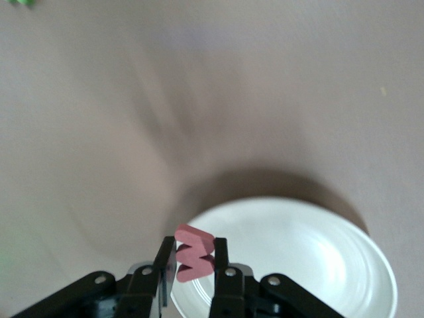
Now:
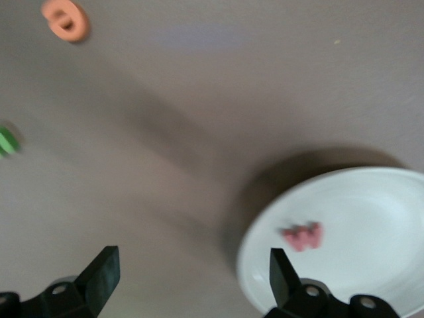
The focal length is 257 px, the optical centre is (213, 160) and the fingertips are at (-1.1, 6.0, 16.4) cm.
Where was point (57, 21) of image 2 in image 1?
out of view
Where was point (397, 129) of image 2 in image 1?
[383, 201]
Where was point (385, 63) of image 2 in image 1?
[412, 136]
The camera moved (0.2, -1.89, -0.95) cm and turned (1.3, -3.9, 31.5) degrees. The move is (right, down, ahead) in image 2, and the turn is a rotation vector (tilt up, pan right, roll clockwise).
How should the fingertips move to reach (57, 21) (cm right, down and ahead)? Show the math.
In image 1: out of view, so can't triangulate
Depth ≈ 17.5 cm
Right of the camera ≈ -10.8 cm
Down from the camera ≈ -9.6 cm
Offset = (right, down, depth) - fingertips = (-10.8, -9.6, 17.5) - (-1.1, 6.0, 16.4) = (-9.7, -15.6, 1.1) cm
Between the fingers? no
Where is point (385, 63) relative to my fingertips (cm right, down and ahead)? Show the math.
In image 1: (412, 136)
Lens distortion: small
Corrected for the turn = (412, 136) rotated by (-1.3, 3.9, -31.5) degrees = (396, 31)
Shift in y = 31 - 63 = -32 px
Pixels from centre = 31 - 160 = -129 px
Depth = (focal length * move down - pixels from centre * move ahead) / shift = (257 * (-1.89) - (-129) * (-0.95)) / (-32) = (-485.73 - 122.55) / (-32) = -608.28 / (-32) = 19.0 cm
Right of the camera ≈ 12.9 cm
Down from the camera ≈ -7.3 cm
Offset = (right, down, depth) - fingertips = (12.9, -7.3, 19.0) - (-1.1, 6.0, 16.4) = (14.0, -13.3, 2.6) cm
Between the fingers? no
